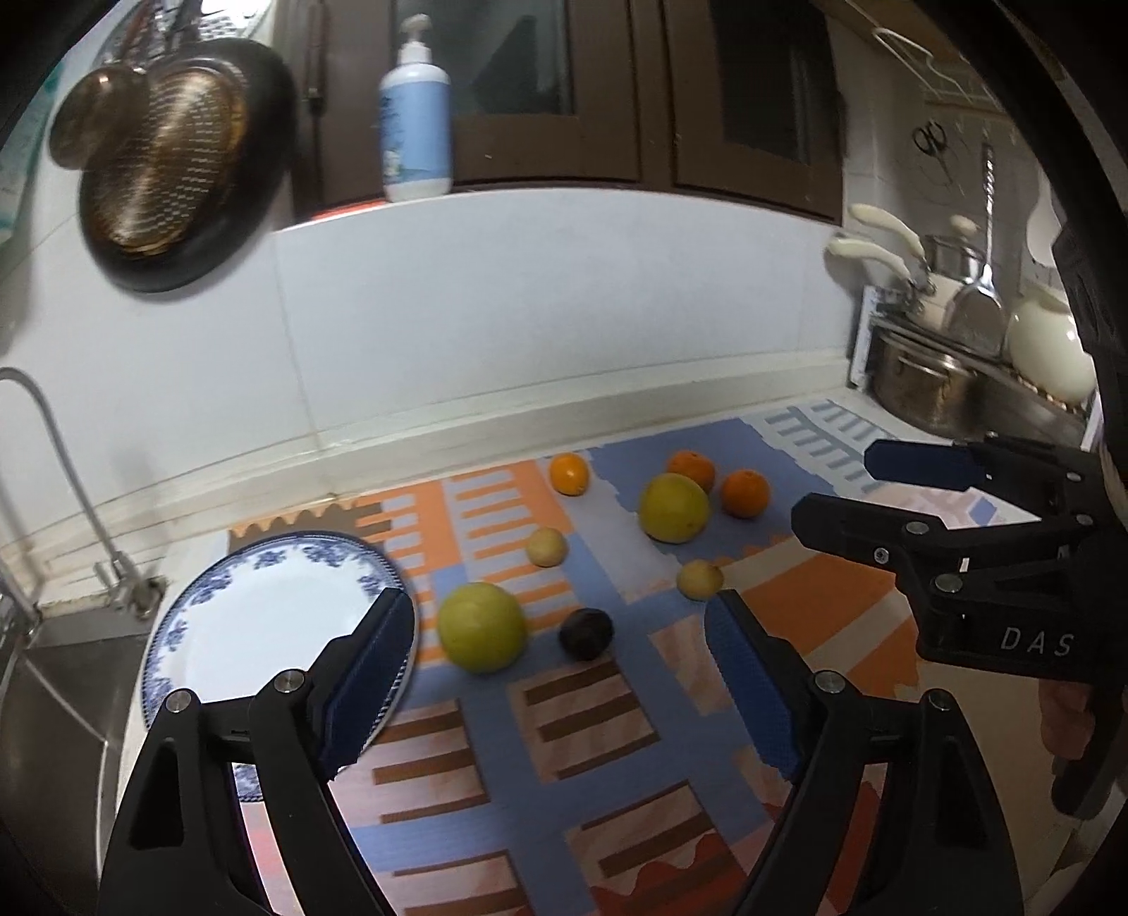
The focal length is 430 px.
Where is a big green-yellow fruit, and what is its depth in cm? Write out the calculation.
Location: (671, 506)
Opposite edges: (640, 500), (707, 517)
Span in the image = sqrt((707 - 640)^2 + (517 - 500)^2) = 69 px
True span ≈ 4.8 cm
Depth = focal length * true span / span in the image = 430 * 4.8 / 69 = 29.9 cm
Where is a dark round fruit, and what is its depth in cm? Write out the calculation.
Location: (585, 631)
Opposite edges: (566, 653), (606, 613)
Span in the image = sqrt((606 - 566)^2 + (653 - 613)^2) = 57 px
True span ≈ 3.0 cm
Depth = focal length * true span / span in the image = 430 * 3.0 / 57 = 22.6 cm
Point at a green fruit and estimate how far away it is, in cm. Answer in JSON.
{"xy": [483, 634], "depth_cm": 20.4}
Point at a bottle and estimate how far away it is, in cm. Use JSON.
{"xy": [417, 176], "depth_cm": 27.9}
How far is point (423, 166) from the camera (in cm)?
27.6
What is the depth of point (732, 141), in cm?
39.3
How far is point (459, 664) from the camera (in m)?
0.208
